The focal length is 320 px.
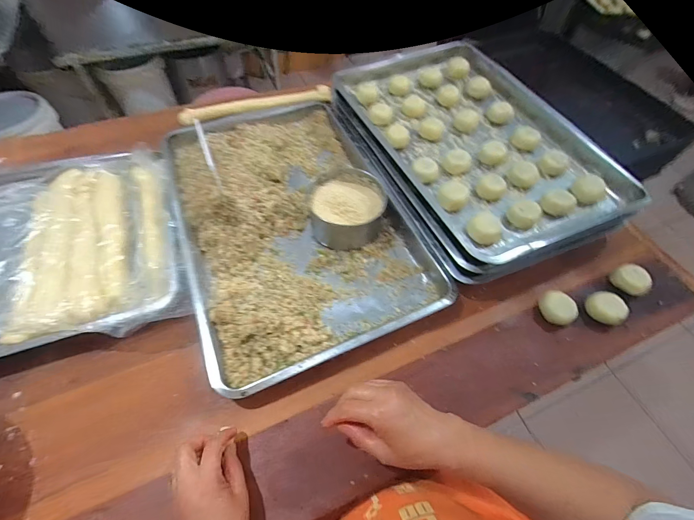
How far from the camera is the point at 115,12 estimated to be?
4.107 ft

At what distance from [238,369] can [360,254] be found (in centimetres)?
28.0

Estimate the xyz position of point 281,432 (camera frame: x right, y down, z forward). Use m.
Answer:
(-0.092, 0.241, 0.442)

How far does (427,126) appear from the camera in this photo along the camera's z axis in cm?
69.4

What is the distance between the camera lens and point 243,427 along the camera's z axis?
45.1cm

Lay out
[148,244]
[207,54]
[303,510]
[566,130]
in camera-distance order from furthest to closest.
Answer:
1. [207,54]
2. [566,130]
3. [148,244]
4. [303,510]

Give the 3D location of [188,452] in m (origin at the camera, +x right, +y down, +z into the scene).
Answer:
(-0.185, 0.224, 0.371)

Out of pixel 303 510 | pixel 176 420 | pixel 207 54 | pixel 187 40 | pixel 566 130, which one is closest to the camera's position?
pixel 303 510

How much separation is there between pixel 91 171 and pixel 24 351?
0.350 metres

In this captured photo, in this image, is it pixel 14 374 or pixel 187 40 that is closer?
pixel 14 374

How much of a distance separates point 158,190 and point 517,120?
81.0 centimetres

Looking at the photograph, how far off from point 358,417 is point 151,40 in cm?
174.5

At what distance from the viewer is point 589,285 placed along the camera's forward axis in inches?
22.35

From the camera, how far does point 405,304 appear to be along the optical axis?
53.4 centimetres

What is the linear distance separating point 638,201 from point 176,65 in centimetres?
196.2

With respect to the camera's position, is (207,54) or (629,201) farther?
(207,54)

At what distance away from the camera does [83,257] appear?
0.535 metres

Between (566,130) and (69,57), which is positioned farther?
(69,57)

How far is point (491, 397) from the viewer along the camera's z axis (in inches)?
18.54

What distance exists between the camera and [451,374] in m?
0.488

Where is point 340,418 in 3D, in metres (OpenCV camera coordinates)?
(-0.007, 0.171, 0.341)

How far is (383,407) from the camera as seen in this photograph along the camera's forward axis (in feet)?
1.105

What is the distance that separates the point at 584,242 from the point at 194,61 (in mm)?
1916
